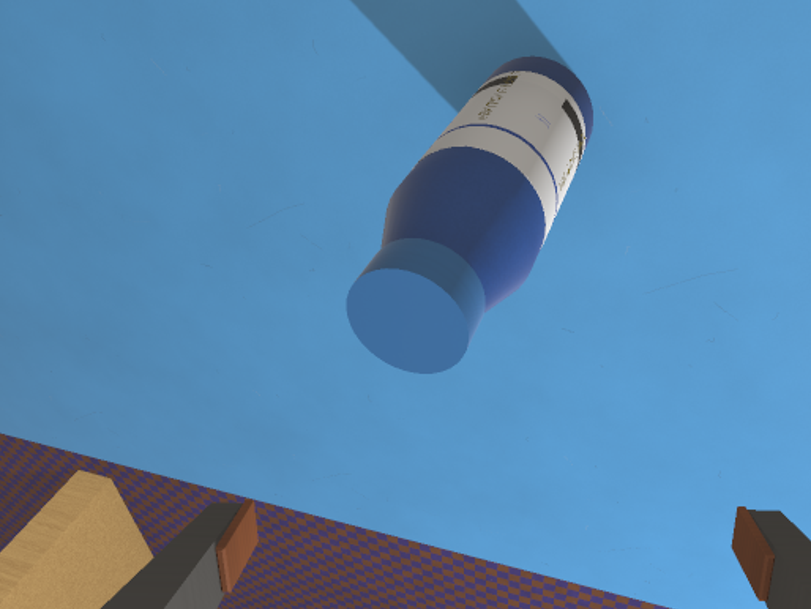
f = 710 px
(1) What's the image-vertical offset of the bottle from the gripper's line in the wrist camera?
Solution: 2.6 inches up
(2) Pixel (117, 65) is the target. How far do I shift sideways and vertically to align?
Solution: 6.1 inches left, then 4.1 inches up
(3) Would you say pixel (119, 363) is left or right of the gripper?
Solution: left
